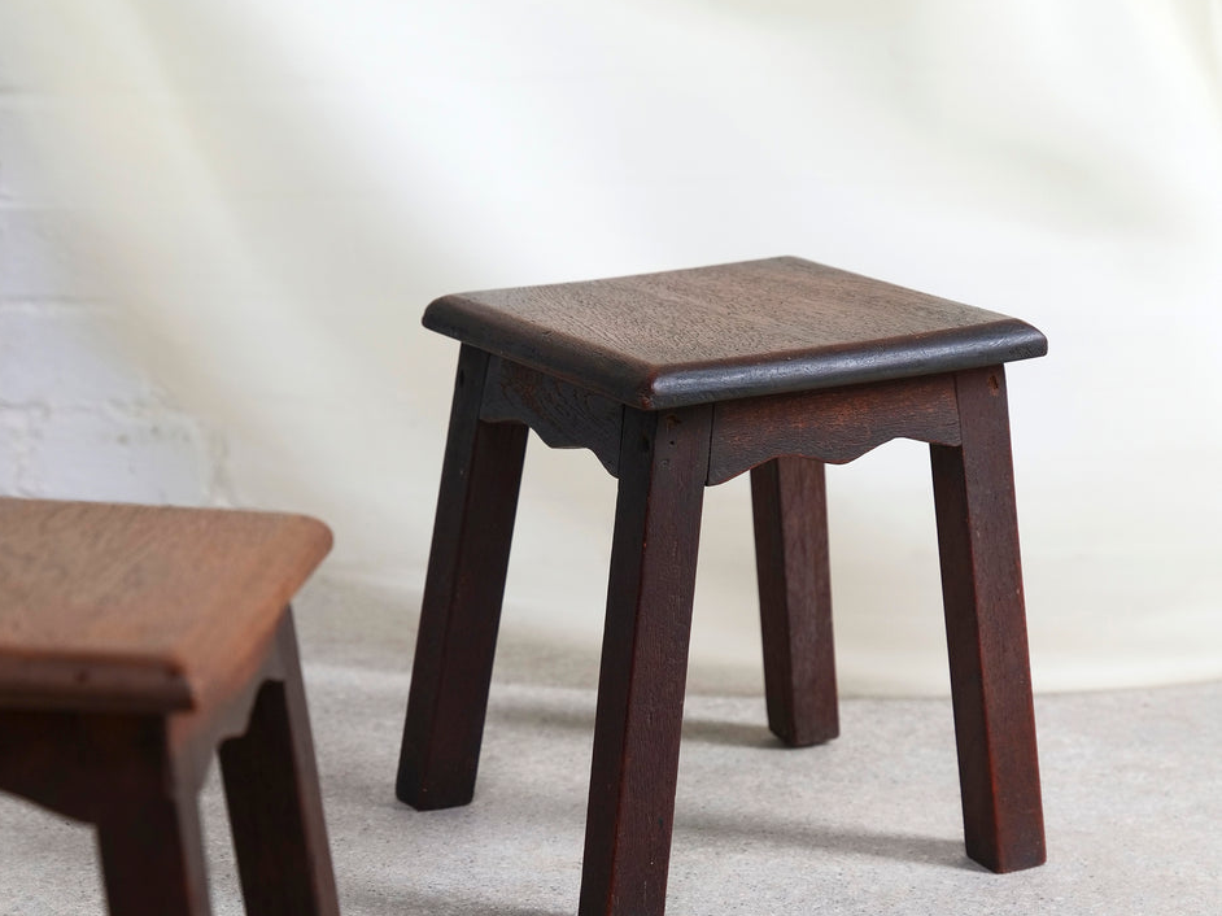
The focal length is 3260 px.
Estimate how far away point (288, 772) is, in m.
1.557
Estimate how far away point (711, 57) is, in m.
2.345
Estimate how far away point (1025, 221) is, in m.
2.365
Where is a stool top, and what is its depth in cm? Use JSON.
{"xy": [729, 334], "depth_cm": 186.2}
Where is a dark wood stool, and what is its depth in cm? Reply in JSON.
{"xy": [676, 444], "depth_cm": 181.2}
